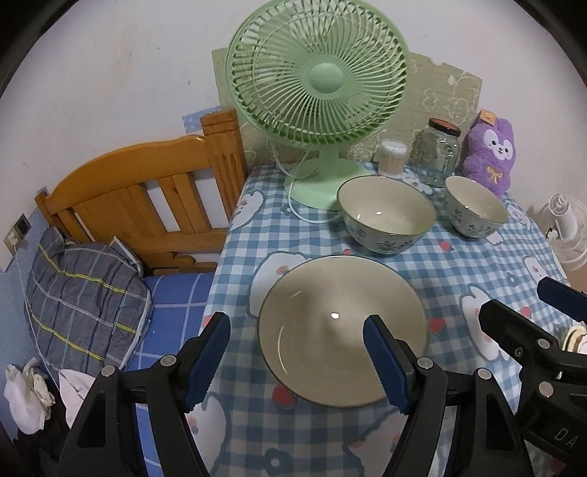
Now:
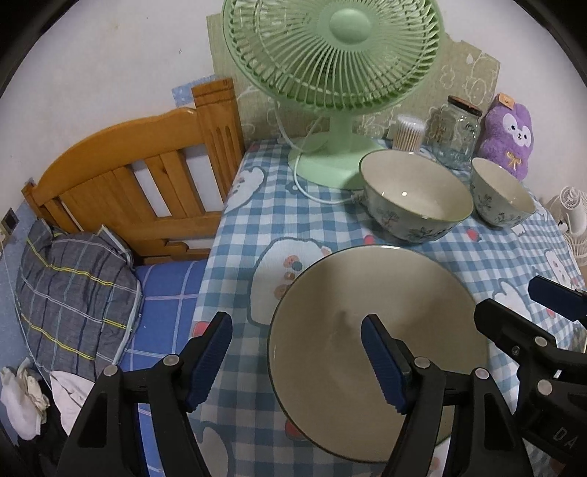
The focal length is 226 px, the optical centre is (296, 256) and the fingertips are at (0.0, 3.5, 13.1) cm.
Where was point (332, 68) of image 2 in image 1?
[313, 113]
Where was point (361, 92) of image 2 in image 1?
[338, 131]
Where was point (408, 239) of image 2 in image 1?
[378, 251]
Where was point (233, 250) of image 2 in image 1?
[236, 261]
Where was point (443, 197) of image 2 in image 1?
[411, 215]
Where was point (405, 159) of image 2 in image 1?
[378, 184]
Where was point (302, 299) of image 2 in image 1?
[284, 294]
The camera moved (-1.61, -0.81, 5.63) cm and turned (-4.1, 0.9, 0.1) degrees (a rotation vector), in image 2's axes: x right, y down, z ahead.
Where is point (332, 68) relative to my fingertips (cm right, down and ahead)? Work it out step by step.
Same point in image 1: (313, 113)
Lens distortion: too large to triangulate
Depth by eye ≈ 14.3 cm
Right of the camera ≈ 3.2 cm
Down from the camera ≈ -16.3 cm
Offset = (right, down, depth) − fingertips = (3.2, -16.3, 14.3) − (0.0, 3.5, 13.1) = (3.2, -19.8, 1.2) cm
Between the fingers? no
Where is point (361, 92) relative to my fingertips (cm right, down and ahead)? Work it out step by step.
Same point in image 1: (338, 131)
Lens distortion: too large to triangulate
Depth by eye ≈ 16.6 cm
Right of the camera ≈ 6.2 cm
Down from the camera ≈ -15.6 cm
Offset = (right, down, depth) − fingertips = (6.2, -15.6, 16.6) − (0.0, 3.5, 13.1) = (6.2, -19.1, 3.5) cm
Between the fingers? no
